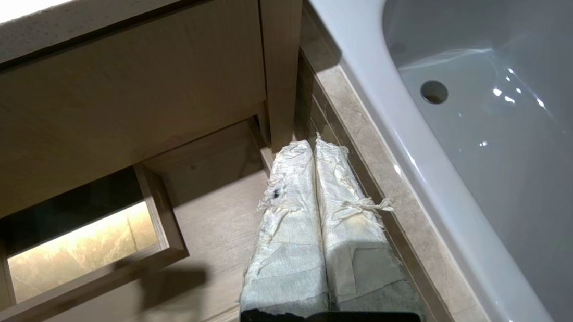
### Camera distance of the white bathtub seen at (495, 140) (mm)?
Close to 849mm.

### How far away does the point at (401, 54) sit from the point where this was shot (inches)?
The point at (401, 54) sits about 34.0in away.

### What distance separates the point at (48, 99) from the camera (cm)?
39.1cm, roughly.

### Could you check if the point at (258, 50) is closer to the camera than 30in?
Yes

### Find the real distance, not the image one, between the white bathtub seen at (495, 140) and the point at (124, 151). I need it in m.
About 0.864m apart.

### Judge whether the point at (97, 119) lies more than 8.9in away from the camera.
Yes

